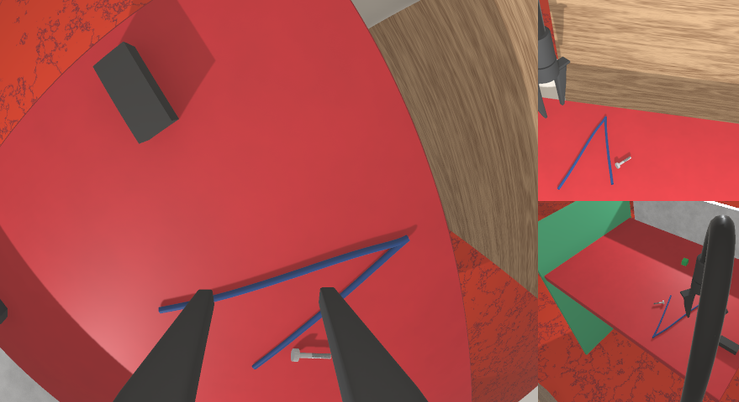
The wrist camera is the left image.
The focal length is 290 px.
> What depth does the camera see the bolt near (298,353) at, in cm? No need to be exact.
It's roughly 27cm from the lens.
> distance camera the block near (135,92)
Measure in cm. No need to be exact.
Approximately 17cm.
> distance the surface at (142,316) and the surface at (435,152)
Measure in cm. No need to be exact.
That's roughly 94cm.
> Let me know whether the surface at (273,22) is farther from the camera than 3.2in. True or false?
True.
